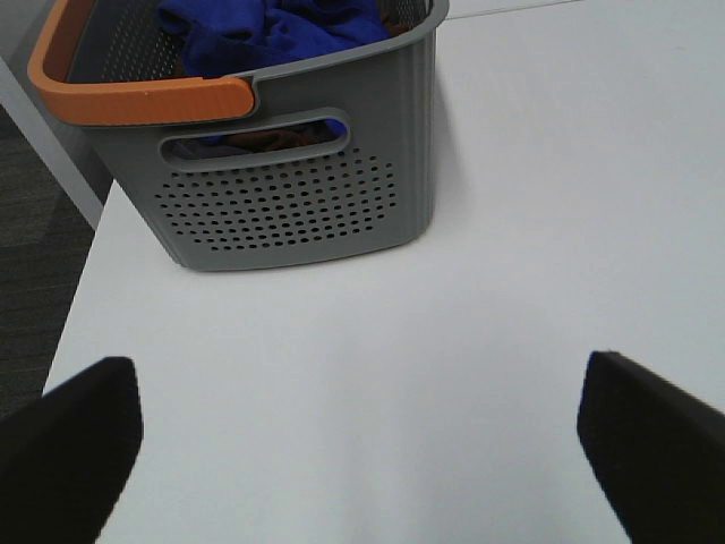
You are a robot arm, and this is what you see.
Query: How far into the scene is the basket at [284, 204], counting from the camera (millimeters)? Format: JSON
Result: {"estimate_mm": 401}
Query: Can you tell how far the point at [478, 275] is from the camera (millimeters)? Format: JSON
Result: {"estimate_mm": 439}
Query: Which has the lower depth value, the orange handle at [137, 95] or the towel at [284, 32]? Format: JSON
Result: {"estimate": "orange handle"}
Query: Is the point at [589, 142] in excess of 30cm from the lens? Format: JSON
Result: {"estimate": true}
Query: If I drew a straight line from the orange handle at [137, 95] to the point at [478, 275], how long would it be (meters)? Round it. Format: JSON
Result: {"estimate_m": 0.27}
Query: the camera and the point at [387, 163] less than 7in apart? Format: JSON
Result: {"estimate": false}
